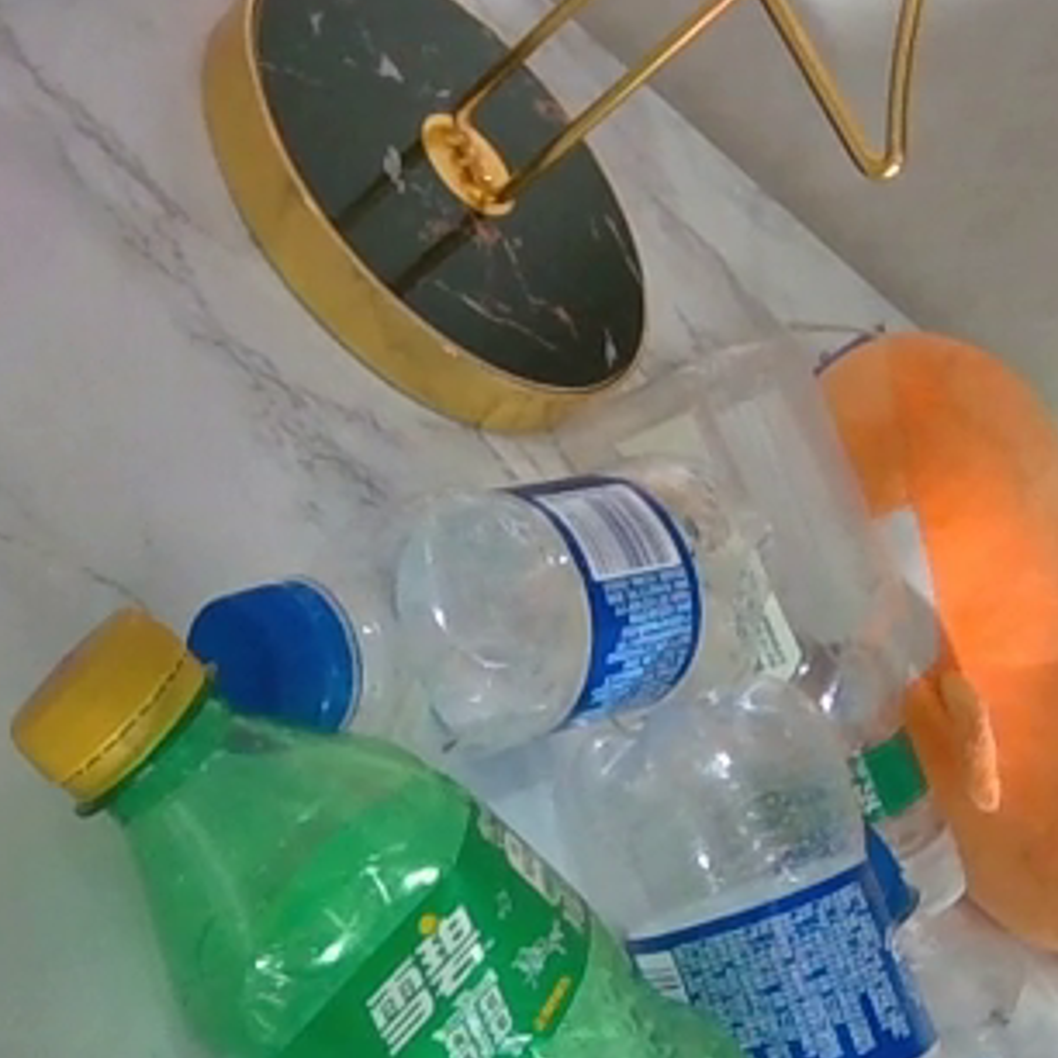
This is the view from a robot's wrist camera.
Prompt: Would the yellow cap make it through a 1 centimetre-wide passage?
Response: nope

Prompt: The yellow cap — real length? I need it in cm. Digits only.
Response: 2.9

Prompt: Estimate how far from the lens the green bottle is. I need it in cm. Digits only.
Response: 20.8

